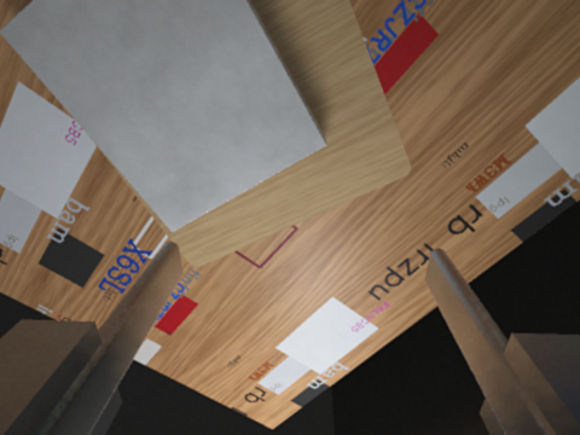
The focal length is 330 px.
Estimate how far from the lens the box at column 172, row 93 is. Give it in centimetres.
~26.7 centimetres

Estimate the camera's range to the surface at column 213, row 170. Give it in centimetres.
~29.5 centimetres

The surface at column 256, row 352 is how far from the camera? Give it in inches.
~17.3 inches

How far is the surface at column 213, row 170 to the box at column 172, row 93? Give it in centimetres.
~7.0 centimetres

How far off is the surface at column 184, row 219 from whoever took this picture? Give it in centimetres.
~31.9 centimetres

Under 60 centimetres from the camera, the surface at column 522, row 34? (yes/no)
yes

